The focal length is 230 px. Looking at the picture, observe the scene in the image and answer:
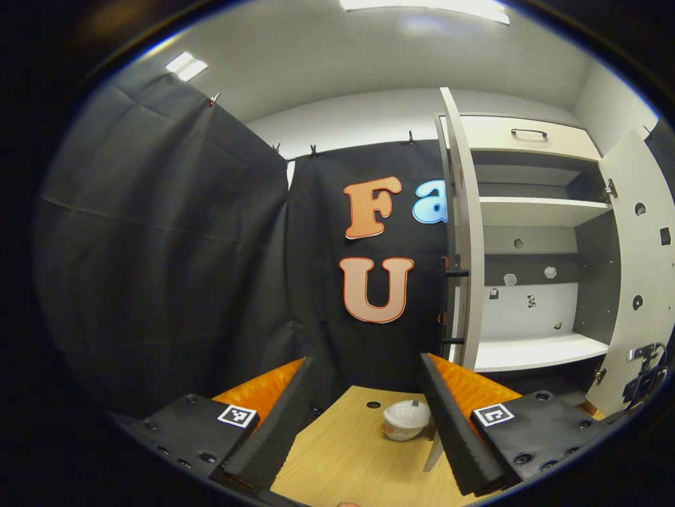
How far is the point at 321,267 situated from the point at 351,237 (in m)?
0.227

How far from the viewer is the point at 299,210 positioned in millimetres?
1147

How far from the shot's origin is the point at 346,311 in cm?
100.8

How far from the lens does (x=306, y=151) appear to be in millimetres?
1306

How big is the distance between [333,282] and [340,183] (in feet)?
1.849

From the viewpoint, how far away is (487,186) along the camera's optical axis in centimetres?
64.9

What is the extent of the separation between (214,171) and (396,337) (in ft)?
3.431

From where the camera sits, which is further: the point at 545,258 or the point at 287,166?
the point at 287,166

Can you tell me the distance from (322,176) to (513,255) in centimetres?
100.5

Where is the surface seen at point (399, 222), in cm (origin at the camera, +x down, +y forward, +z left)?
(-15.6, 94.0, -26.5)

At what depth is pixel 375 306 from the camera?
94.5 cm

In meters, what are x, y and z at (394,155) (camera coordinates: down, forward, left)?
(-0.554, 0.998, -0.270)

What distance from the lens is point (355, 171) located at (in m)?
1.075

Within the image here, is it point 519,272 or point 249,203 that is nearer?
point 519,272

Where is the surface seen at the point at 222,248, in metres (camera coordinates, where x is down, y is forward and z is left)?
(-0.023, 0.760, 0.429)

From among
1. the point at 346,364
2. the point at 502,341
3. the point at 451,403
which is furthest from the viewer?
the point at 346,364

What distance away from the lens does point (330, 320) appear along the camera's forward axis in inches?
41.22

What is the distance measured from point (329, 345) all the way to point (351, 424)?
0.508 meters

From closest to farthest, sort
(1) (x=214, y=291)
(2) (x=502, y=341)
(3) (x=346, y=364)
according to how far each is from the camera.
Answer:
(2) (x=502, y=341)
(1) (x=214, y=291)
(3) (x=346, y=364)

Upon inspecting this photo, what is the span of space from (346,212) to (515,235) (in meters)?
0.748

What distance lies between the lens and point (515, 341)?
489mm

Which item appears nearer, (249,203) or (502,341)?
(502,341)

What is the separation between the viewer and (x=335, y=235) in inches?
42.22
